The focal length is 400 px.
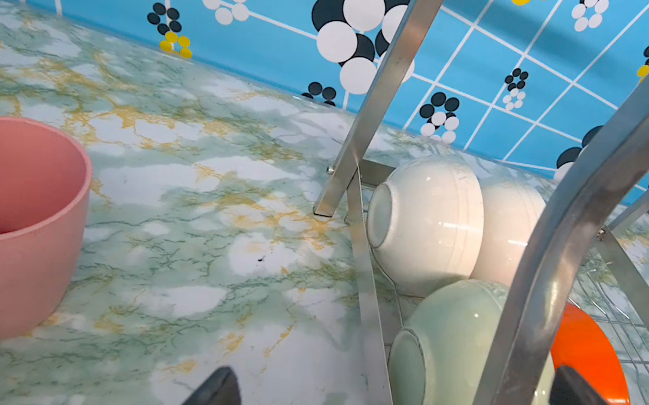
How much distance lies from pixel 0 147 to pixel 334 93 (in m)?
0.42

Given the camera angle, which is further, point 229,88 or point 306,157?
point 229,88

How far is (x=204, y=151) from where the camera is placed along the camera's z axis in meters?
0.43

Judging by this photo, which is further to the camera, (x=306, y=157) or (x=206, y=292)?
(x=306, y=157)

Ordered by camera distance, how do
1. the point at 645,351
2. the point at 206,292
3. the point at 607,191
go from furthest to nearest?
the point at 645,351, the point at 206,292, the point at 607,191

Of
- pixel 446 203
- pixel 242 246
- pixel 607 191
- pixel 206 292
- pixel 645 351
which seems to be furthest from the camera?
pixel 645 351

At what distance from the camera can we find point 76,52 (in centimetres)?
46.9

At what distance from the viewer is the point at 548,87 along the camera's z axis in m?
0.61

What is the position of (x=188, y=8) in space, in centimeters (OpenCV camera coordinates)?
(-16.6, -23.1, 51.7)

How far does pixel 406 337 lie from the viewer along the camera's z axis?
0.26 meters

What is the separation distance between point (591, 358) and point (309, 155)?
344 mm

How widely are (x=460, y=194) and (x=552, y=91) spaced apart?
18.07 inches

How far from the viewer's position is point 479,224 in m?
0.30

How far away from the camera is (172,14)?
20.51 inches

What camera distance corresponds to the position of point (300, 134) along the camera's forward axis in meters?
0.51

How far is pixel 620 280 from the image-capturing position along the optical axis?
0.48m

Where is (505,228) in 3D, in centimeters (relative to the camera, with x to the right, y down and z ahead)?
(15.1, 1.9, 31.6)

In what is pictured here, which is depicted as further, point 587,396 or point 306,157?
point 306,157

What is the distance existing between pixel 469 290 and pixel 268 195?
23.4 centimetres

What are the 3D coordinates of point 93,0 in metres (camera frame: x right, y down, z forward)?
(-0.271, -0.229, 0.509)

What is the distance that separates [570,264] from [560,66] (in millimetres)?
595

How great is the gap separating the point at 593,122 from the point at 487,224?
1.725ft

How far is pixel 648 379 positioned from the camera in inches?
17.23
